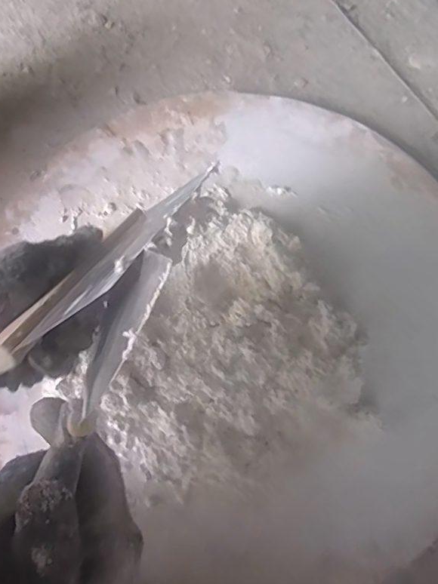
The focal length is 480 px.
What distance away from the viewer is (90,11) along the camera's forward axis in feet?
2.330

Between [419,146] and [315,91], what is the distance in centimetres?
15.8

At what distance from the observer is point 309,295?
543 millimetres

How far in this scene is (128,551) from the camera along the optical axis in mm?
243

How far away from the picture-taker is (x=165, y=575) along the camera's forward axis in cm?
47.3

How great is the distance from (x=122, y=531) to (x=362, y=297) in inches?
15.39

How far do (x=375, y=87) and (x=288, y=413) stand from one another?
470 millimetres

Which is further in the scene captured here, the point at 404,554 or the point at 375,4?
the point at 375,4

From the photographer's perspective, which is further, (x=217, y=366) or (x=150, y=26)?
(x=150, y=26)

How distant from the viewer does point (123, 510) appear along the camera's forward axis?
253 millimetres

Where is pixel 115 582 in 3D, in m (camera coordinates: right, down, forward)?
(-0.051, 0.143, 0.233)

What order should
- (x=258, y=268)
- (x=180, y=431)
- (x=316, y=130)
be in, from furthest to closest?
(x=316, y=130) > (x=258, y=268) > (x=180, y=431)

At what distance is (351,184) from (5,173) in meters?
0.442

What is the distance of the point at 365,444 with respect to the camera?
0.509 m

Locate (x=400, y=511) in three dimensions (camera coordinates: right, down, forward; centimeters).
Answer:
(17.8, 21.7, 49.4)

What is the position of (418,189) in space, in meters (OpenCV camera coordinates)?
(0.240, -0.125, 0.607)

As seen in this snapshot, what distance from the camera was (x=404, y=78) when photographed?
0.710m

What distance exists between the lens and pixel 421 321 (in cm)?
55.0

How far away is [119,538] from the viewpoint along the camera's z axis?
0.244 metres

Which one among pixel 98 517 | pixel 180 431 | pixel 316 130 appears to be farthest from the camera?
pixel 316 130

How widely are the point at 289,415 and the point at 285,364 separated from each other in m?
0.052

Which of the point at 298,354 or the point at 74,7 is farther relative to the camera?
the point at 74,7

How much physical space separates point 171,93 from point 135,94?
50mm
